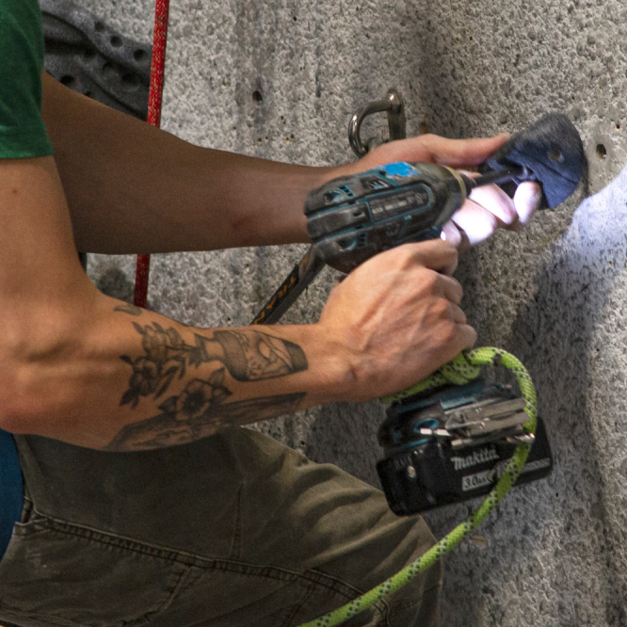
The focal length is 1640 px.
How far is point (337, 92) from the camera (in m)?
1.428
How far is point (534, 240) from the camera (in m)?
1.255
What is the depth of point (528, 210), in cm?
120.9
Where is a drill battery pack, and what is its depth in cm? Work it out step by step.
Pixel: (455, 445)
Edges: (376, 469), (539, 426)
Size in the image = sqrt((539 - 376)^2 + (469 - 426)^2) = 169 px
Real size: about 11.4 cm
Distance = focal length * real size / size in the image = 1640 * 11.4 / 169 = 110.6 cm
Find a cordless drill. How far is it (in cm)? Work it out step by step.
Pixel: (407, 213)
Edges: (434, 165), (440, 506)
Size in the image = sqrt((440 - 434)^2 + (506 - 165)^2) = 341 px
Real size: about 23.3 cm
Distance = focal length * real size / size in the image = 1640 * 23.3 / 341 = 112.1 cm
